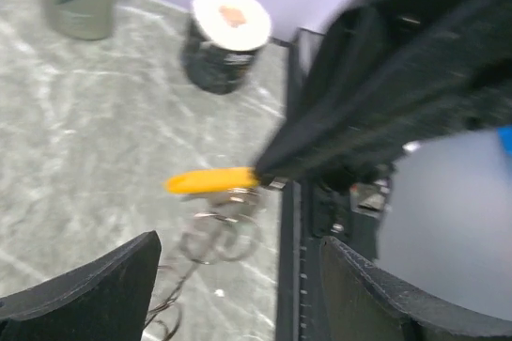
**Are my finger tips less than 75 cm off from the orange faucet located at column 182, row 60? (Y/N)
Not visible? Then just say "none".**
none

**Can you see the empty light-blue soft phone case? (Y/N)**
N

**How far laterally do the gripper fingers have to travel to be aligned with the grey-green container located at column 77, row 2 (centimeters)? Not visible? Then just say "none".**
left 20.8 cm

